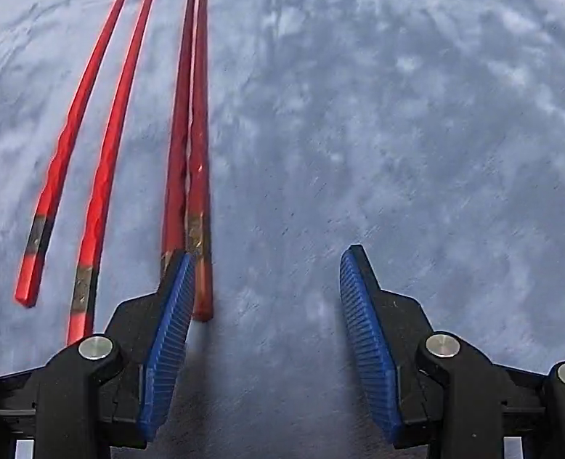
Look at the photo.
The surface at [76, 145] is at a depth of 20 cm.
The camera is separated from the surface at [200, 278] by 16 cm.
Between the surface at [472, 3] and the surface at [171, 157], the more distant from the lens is the surface at [472, 3].
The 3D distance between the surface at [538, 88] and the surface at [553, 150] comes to 4 cm.
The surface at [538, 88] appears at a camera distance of 18 cm.
